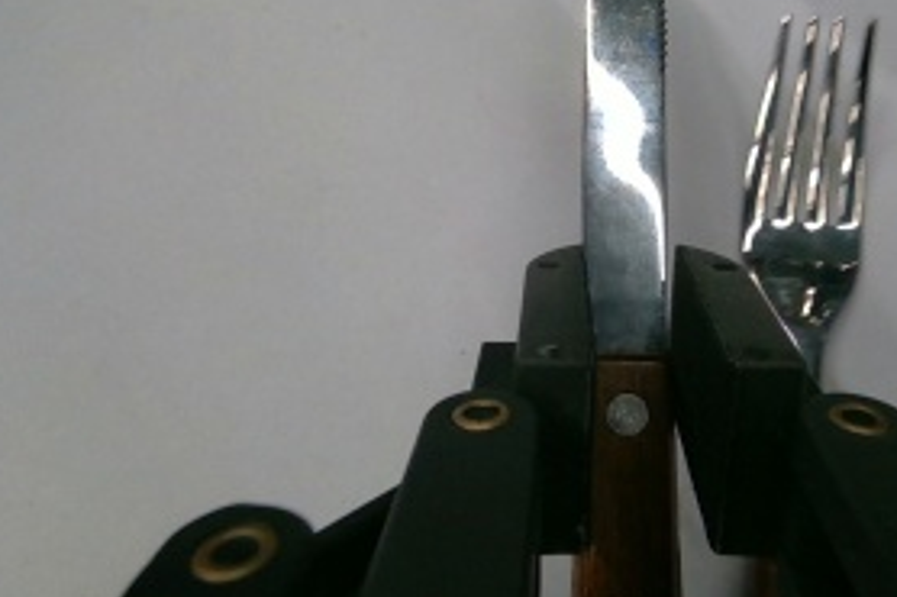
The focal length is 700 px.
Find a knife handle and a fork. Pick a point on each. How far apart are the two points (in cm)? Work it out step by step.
Knife handle: at (627, 569), depth ≈ 7.7 cm
Fork: at (808, 162), depth ≈ 15.1 cm
Difference in the image plane ≈ 7.1 cm
Depth difference = 15.1 - 7.7 = 7.4 cm
Straight-line distance = sqrt(difference in the image plane^2 + depth difference^2) = sqrt(7.1^2 + 7.4^2) = 10.3 cm
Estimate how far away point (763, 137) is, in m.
0.155
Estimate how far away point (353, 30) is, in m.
0.179
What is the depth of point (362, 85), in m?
0.171
